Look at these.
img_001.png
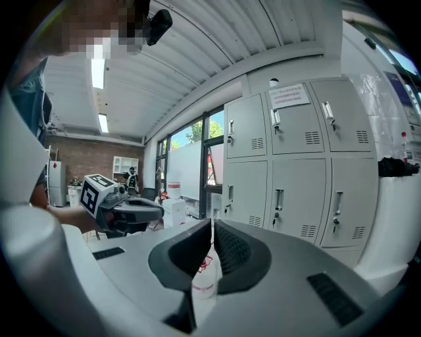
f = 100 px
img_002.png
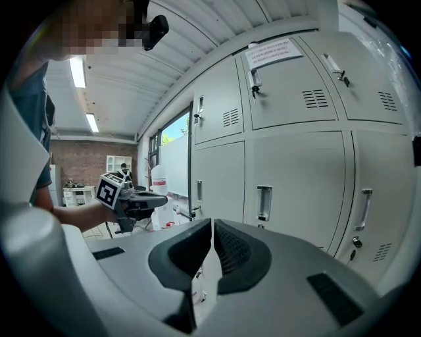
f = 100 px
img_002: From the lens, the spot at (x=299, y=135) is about 0.2 meters away.
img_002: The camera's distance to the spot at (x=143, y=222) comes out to 2.0 meters.
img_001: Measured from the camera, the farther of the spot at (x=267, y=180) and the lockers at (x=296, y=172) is the spot at (x=267, y=180).
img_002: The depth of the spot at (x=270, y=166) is 0.3 meters.
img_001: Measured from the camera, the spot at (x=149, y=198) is 2.1 meters away.
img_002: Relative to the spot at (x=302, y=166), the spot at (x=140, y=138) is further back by 3.5 meters.
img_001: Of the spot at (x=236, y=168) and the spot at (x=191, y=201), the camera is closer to the spot at (x=236, y=168).
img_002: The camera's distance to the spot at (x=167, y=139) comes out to 2.7 meters.
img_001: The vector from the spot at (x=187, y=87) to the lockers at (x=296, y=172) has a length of 2.3 meters.
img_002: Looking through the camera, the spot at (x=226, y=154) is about 0.4 meters away.
